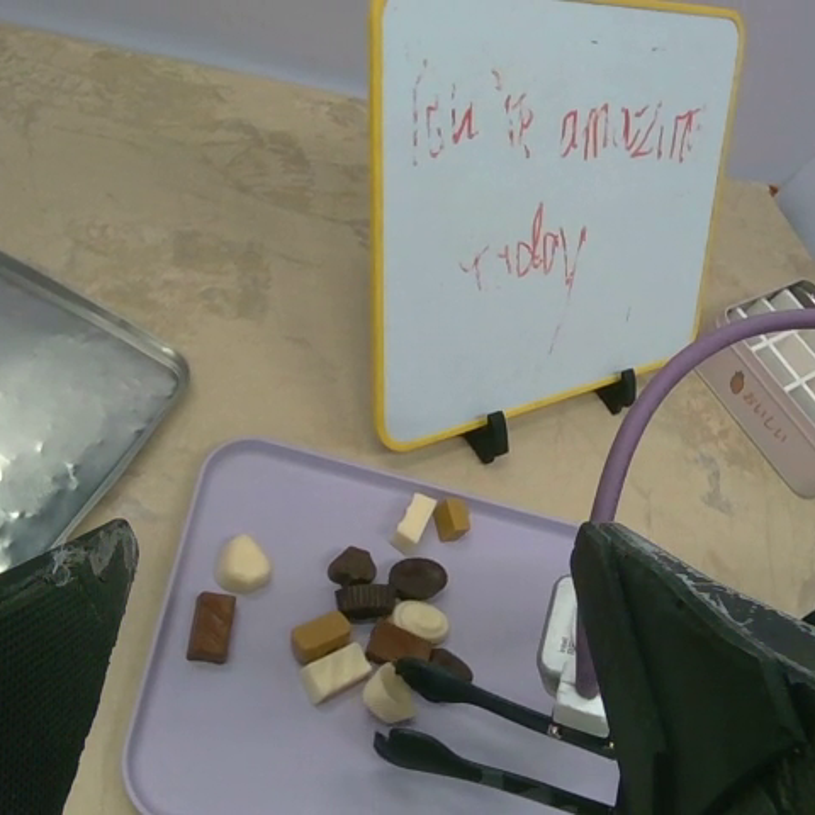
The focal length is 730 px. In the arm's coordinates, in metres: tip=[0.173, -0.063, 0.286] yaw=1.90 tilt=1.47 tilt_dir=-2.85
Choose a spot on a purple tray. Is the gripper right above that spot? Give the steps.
Purple tray: at (240, 751)
Spot straight below the gripper: (193, 776)
Offset right in the image ~ 0.021 m
Offset up in the image ~ 0.013 m
Image right, in the arm's axes = (cos(yaw), sin(yaw)) = (cos(1.90), sin(1.90)) = (-0.323, 0.946)
Image up, in the arm's axes = (-sin(yaw), cos(yaw)) = (-0.946, -0.323)
Move = offset right * image right + offset up * image up = 0.021 * (-0.323, 0.946) + 0.013 * (-0.946, -0.323) = (-0.019, 0.016) m
Target = tip + move = (0.173, -0.063) + (-0.019, 0.016) = (0.154, -0.047) m
Distance to move = sqrt((-0.019)**2 + 0.016**2) = 0.025 m
Lined up (within 0.02 m)? 0.025 >= 0.02, so no
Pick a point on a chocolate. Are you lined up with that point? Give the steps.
Chocolate: at (420, 576)
Spot straight below the gripper: (193, 776)
Offset right in the image ~ 0.113 m
Offset up in the image ~ 0.116 m
Image right, in the arm's axes = (cos(yaw), sin(yaw)) = (cos(1.90), sin(1.90)) = (-0.323, 0.946)
Image up, in the arm's axes = (-sin(yaw), cos(yaw)) = (-0.946, -0.323)
Move = offset right * image right + offset up * image up = 0.113 * (-0.323, 0.946) + 0.116 * (-0.946, -0.323) = (-0.146, 0.069) m
Target = tip + move = (0.173, -0.063) + (-0.146, 0.069) = (0.027, 0.006) m
Distance to move = sqrt((-0.146)**2 + 0.069**2) = 0.161 m
Lined up (within 0.02 m)? 0.161 >= 0.02, so no
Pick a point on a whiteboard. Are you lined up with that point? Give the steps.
Whiteboard: at (554, 102)
Spot straight below the gripper: (193, 776)
Offset right in the image ~ 0.137 m
Offset up in the image ~ 0.368 m
Image right, in the arm's axes = (cos(yaw), sin(yaw)) = (cos(1.90), sin(1.90)) = (-0.323, 0.946)
Image up, in the arm's axes = (-sin(yaw), cos(yaw)) = (-0.946, -0.323)
Move = offset right * image right + offset up * image up = 0.137 * (-0.323, 0.946) + 0.368 * (-0.946, -0.323) = (-0.392, 0.011) m
Target = tip + move = (0.173, -0.063) + (-0.392, 0.011) = (-0.219, -0.052) m
Distance to move = sqrt((-0.392)**2 + 0.011**2) = 0.392 m
Lined up (within 0.02 m)? 0.392 >= 0.02, so no
